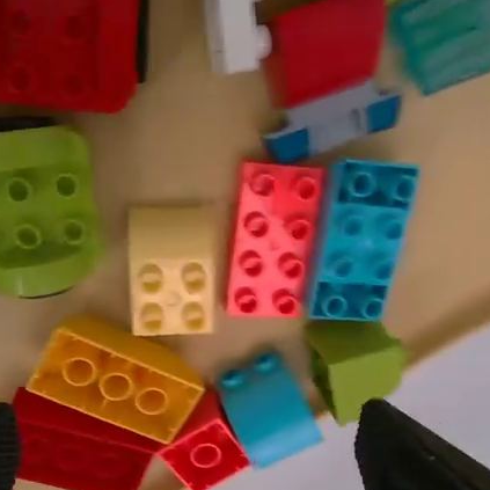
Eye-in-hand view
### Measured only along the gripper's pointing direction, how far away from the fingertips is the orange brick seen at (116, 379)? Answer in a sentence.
Depth-wise, along the approach, the orange brick seen at (116, 379) lies in front of the fingers by 3.1 inches.

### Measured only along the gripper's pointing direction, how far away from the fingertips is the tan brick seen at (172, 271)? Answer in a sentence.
Depth-wise, along the approach, the tan brick seen at (172, 271) lies in front of the fingers by 3.3 inches.

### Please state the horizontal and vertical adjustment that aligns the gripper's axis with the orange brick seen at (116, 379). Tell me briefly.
The gripper should go 1.2 inches left and 2.2 inches down.

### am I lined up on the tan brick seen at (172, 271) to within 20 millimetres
Yes.

